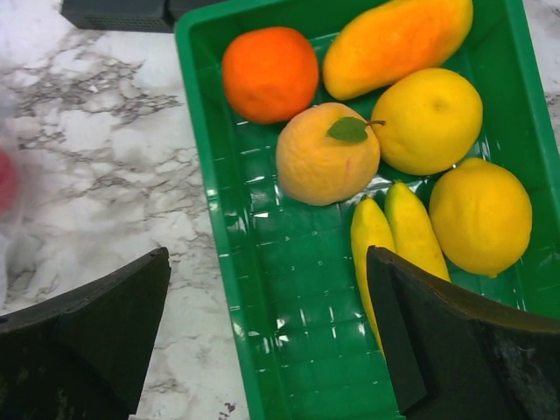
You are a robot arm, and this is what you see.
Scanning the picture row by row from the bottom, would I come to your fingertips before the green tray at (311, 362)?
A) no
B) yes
A
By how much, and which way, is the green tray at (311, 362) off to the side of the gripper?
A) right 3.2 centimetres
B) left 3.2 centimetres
A
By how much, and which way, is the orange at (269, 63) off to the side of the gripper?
Left 0.3 centimetres
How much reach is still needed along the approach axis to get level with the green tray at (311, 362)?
1.2 centimetres
